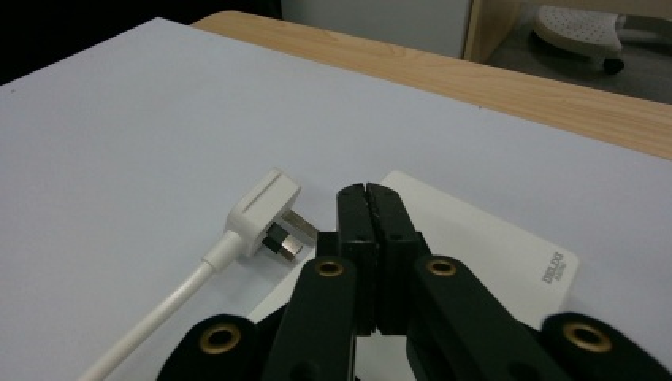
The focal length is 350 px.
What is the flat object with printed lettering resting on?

A pale table surface

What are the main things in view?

A black gripper, a white plug with a cord, a white flat panel, a table and part of a wheeled base

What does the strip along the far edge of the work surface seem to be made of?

It seems to be made of light-coloured wood or a wood-look material.

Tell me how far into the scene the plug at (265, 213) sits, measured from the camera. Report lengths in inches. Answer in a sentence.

The z-distance from the camera to the plug at (265, 213) is 5.8 in.

